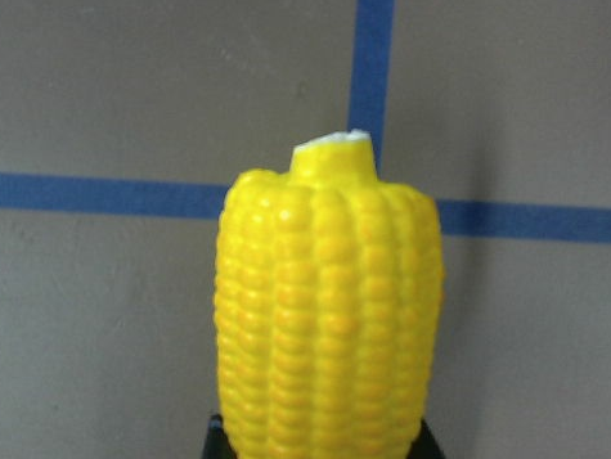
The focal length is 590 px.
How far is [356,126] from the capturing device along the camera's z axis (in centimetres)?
16.3

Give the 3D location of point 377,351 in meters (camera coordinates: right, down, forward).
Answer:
(0.013, 0.022, 0.108)

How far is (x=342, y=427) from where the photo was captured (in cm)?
11.0

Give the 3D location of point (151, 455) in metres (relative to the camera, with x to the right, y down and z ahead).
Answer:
(-0.047, 0.069, 0.178)

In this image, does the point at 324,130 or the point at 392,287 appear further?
the point at 324,130

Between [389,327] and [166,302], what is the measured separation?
0.272 feet

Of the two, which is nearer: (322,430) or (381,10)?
(322,430)

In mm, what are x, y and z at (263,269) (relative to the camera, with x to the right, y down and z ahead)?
(-8, 7, 108)

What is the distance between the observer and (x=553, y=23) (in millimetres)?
160

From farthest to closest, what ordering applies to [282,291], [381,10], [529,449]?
[529,449] → [381,10] → [282,291]

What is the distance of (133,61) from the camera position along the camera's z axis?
0.518 ft

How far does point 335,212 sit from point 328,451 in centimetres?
4.4

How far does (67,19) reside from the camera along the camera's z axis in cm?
15.5

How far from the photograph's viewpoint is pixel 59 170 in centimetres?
16.2

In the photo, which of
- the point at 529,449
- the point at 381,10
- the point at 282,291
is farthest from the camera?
the point at 529,449

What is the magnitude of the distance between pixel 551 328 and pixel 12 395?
0.525ft

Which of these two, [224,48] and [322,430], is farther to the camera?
[224,48]

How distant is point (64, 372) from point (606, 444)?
0.536 ft

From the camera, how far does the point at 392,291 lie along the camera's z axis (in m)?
0.108

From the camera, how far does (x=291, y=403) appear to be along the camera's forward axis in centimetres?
10.8

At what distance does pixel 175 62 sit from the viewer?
0.520 ft

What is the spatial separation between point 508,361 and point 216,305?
0.325 ft

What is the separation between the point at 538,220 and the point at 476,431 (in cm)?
6.5
